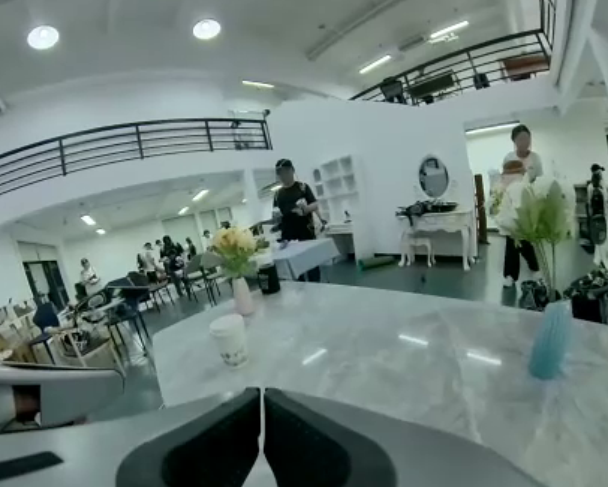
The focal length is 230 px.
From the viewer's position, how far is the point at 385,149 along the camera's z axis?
366.2 cm

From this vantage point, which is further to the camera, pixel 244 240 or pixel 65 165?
pixel 65 165

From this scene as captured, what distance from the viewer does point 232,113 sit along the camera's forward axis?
17.090ft

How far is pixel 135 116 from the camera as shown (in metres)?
3.686

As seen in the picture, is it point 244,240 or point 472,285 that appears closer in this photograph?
point 244,240

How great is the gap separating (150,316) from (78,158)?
3.323 m

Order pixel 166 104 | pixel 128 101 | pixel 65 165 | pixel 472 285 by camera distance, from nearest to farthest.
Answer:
pixel 472 285
pixel 65 165
pixel 128 101
pixel 166 104

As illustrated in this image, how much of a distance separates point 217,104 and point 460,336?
20.650 feet

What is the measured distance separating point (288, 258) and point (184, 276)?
103.71 inches

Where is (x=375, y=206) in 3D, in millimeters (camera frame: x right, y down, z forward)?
(1221, -651, 3927)

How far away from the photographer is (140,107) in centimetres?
376.5

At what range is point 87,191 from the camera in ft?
9.704

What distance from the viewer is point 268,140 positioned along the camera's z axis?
5.543 m

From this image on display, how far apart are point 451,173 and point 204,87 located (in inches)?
217.51

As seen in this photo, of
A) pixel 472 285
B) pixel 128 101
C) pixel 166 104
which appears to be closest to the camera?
pixel 472 285

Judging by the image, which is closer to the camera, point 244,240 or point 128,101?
point 244,240

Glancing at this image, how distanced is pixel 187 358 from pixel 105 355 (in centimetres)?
236.6

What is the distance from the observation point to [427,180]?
3.316 m

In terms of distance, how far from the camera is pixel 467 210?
9.027 ft

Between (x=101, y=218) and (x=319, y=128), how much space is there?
5232mm

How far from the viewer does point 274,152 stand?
5364 mm

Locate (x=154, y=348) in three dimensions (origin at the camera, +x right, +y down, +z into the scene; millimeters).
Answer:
(-444, 309, 538)

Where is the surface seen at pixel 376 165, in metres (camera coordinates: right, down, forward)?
(1.232, -1.317, 3.808)
